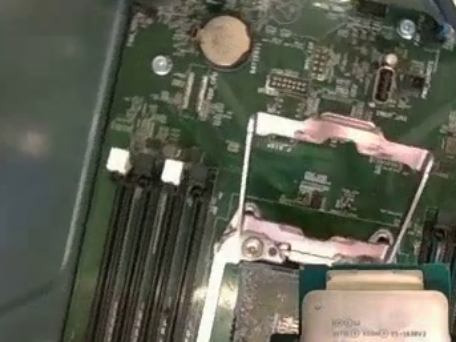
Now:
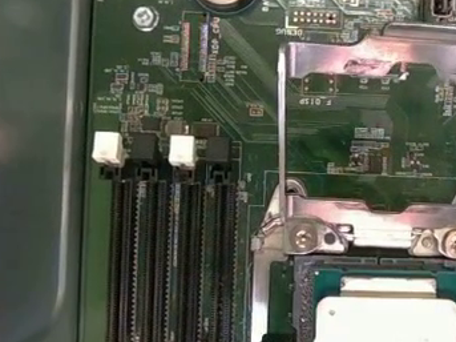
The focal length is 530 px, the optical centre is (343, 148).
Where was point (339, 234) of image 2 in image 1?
[279, 250]
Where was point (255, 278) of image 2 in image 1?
[212, 273]
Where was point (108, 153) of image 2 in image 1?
[117, 165]
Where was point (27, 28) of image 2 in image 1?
[75, 69]
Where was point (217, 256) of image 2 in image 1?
[186, 251]
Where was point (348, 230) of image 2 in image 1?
[287, 248]
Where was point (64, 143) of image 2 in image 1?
[86, 149]
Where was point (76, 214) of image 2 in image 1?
[85, 203]
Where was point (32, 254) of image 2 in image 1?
[51, 230]
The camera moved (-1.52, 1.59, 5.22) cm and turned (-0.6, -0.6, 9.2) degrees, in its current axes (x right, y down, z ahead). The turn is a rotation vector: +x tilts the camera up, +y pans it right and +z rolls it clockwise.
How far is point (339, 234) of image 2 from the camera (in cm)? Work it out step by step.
Match in image 1: (279, 250)
Lens distortion: small
Without the rotation = (279, 250) rotated by (0.6, 0.6, -9.2) degrees = (301, 253)
Disparity in x = 301 - 339 = -38 px
Pixels from centre = 301 - 343 = -42 px
Depth = (focal length * move right - pixels from centre * move ahead) / disparity = (530 * (-1.52) - (-42) * 5.22) / (-38) = (-805.6 - (-219.24)) / (-38) = -586.36 / (-38) = 15.4 cm
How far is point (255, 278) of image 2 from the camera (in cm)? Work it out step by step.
Match in image 1: (212, 273)
Lens distortion: small
Without the rotation = (212, 273) rotated by (0.6, 0.6, -9.2) degrees = (239, 286)
Disparity in x = 239 - 255 = -16 px
Pixels from centre = 239 - 343 = -104 px
Depth = (focal length * move right - pixels from centre * move ahead) / disparity = (530 * (-1.52) - (-104) * 5.22) / (-16) = (-805.6 - (-542.88)) / (-16) = -262.72 / (-16) = 16.4 cm
